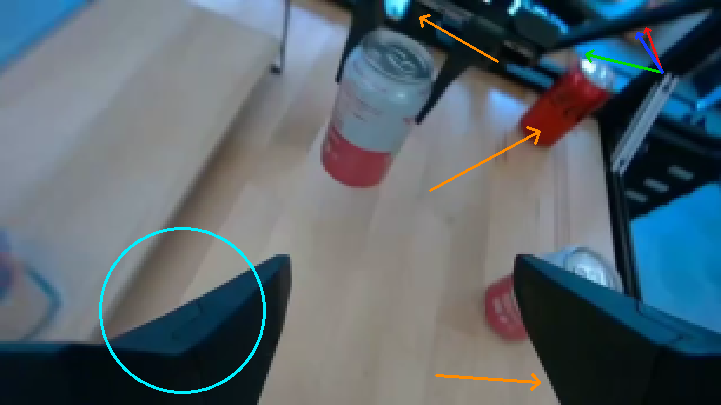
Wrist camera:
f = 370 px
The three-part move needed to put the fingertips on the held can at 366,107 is 0.3 inches to the left, 1.3 inches up and 7.1 inches forward.
